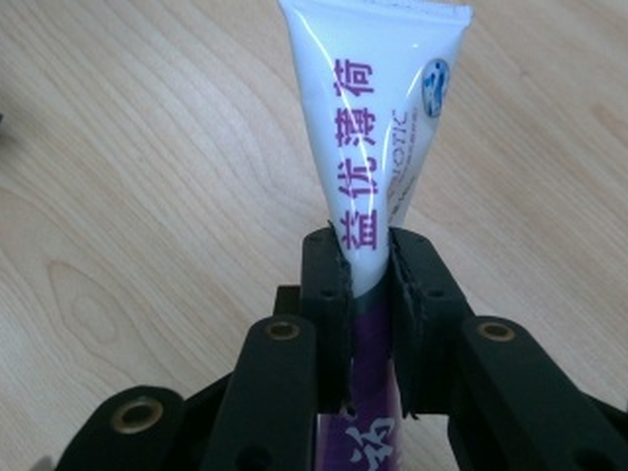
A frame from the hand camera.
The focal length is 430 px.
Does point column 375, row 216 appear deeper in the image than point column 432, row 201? No
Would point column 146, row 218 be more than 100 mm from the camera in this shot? Yes
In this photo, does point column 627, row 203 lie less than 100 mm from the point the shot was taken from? No
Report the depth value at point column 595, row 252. 178 mm
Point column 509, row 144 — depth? 189 mm
